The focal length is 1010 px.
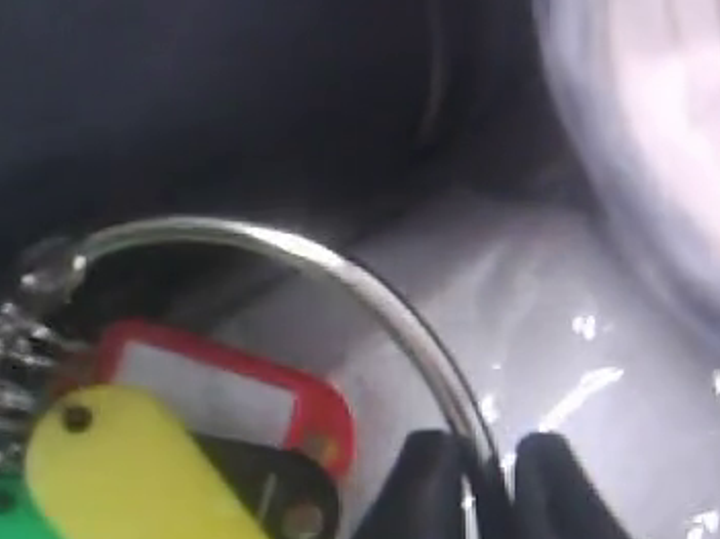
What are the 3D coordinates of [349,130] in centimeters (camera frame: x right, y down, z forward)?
(-0.2, -2.7, 19.7)

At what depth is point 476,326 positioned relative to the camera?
18.4 cm

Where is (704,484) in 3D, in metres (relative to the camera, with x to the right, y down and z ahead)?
(0.056, 0.035, 0.162)

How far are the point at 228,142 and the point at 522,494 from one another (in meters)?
0.101

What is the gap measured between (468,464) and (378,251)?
0.302ft

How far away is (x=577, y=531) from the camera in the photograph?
91 mm

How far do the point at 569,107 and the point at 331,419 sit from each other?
0.069m

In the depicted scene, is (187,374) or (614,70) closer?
(614,70)

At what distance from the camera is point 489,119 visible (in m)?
0.208

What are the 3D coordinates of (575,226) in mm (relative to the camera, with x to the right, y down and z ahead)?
(40, -8, 184)

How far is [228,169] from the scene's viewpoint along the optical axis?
18.8cm

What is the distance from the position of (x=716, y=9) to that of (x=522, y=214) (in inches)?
2.10

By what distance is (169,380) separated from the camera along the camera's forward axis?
17.4cm

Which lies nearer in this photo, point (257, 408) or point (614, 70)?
point (614, 70)

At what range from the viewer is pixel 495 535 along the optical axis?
3.96 inches

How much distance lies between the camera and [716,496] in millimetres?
161

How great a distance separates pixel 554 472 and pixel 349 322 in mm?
92

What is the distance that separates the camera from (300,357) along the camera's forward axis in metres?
0.191

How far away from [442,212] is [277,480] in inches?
2.52

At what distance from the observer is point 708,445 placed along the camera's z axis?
16.4 centimetres
